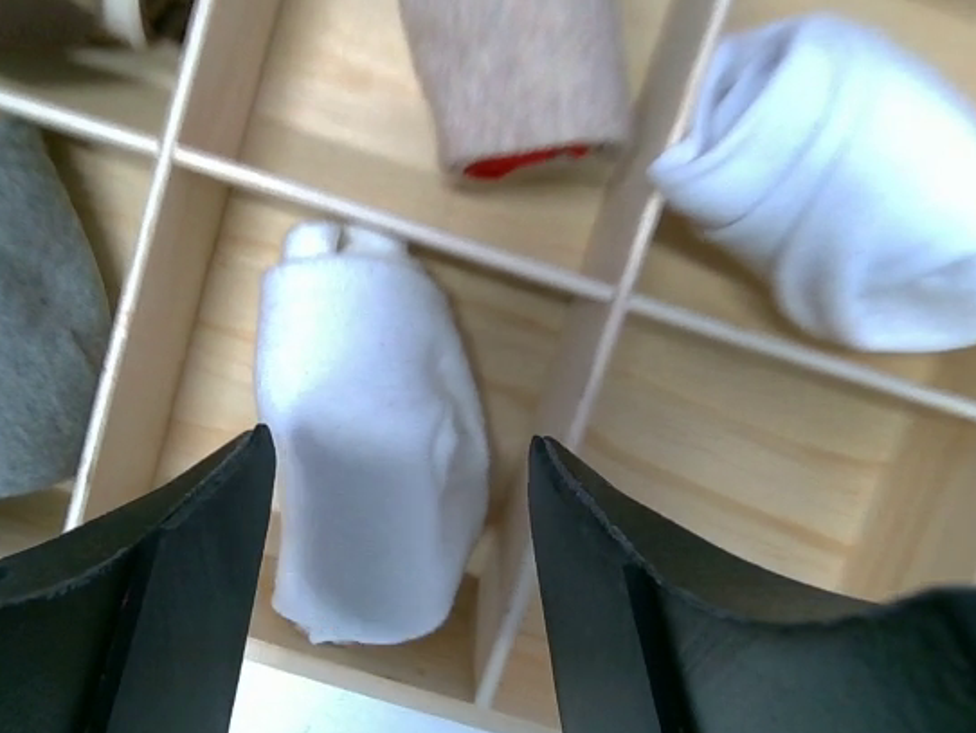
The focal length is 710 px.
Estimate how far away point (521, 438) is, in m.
0.213
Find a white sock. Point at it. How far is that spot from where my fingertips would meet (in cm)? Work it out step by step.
Where the fingertips would meet: at (399, 448), depth ≈ 14.9 cm
White sock: at (368, 395), depth ≈ 16.8 cm
Ahead = object depth - fingertip depth = 16.8 - 14.9 = 1.9 cm
Right of the fingertips ≈ -0.8 cm
Down from the fingertips ≈ -1.0 cm
Straight-line distance = sqrt(ahead^2 + right^2 + down^2) = sqrt(1.9^2 + (-0.8)^2 + (-1.0)^2) = 2.3 cm
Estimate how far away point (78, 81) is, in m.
0.201
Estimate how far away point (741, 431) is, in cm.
21.0
